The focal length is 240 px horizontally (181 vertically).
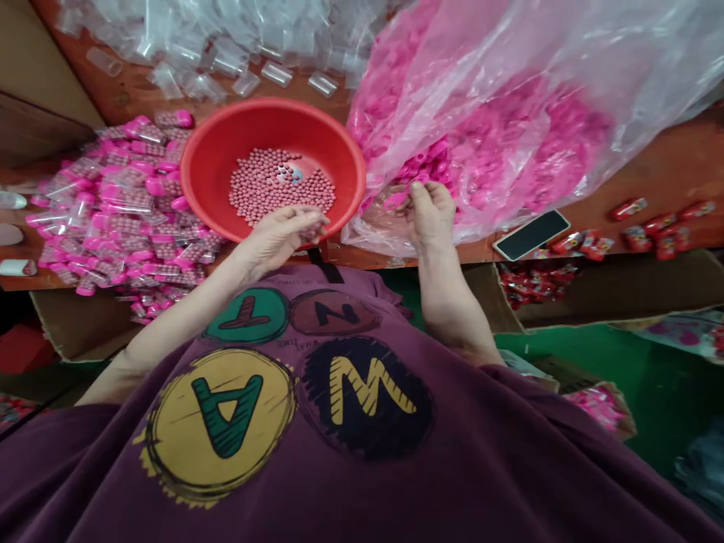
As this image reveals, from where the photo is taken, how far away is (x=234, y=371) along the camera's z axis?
5.98 inches

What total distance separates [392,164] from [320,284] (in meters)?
0.338

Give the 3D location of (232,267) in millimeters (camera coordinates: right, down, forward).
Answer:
(-153, -6, 262)

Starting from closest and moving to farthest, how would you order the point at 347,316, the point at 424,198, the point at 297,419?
the point at 297,419 < the point at 347,316 < the point at 424,198

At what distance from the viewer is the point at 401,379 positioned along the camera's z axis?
18.5cm

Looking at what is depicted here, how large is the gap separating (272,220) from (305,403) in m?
0.258

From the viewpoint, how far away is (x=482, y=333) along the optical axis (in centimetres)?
35.7

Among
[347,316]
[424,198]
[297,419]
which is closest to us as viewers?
[297,419]

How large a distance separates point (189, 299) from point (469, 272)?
0.772m

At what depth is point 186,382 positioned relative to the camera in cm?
13.4

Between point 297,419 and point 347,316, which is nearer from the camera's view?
point 297,419

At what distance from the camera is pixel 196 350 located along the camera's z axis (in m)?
0.159

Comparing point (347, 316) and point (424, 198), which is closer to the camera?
point (347, 316)

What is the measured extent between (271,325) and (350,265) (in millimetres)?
402

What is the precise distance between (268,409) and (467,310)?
0.300 metres

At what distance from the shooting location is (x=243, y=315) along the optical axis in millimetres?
201

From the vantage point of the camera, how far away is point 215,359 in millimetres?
153

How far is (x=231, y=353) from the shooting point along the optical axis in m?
0.161

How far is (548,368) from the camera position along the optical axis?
1887 mm

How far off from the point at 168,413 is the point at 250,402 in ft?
0.144

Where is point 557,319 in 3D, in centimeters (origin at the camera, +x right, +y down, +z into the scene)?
(84.8, 28.2, 122.4)

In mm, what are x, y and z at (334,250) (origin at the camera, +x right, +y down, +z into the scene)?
(-67, -67, 569)
